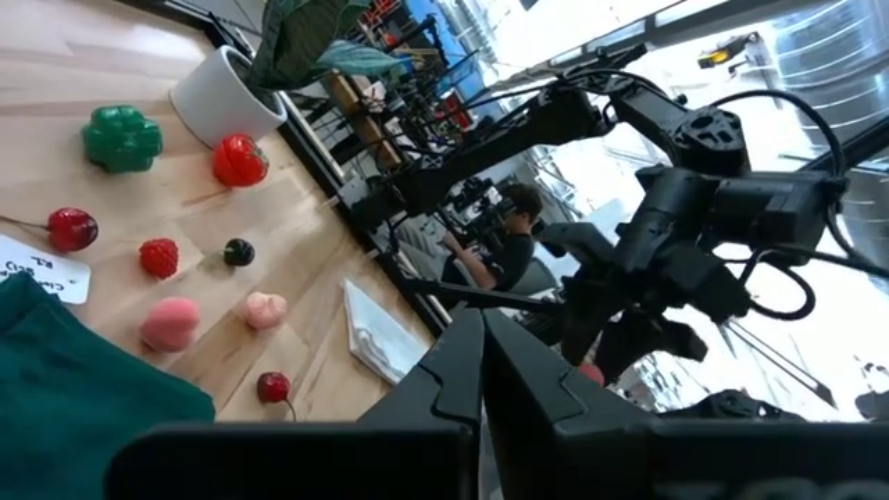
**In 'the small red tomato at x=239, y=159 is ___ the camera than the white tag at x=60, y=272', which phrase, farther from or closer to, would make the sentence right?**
Farther from

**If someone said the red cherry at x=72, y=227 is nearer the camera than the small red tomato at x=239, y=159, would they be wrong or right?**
Right

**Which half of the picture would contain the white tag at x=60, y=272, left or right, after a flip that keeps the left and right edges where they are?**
Left

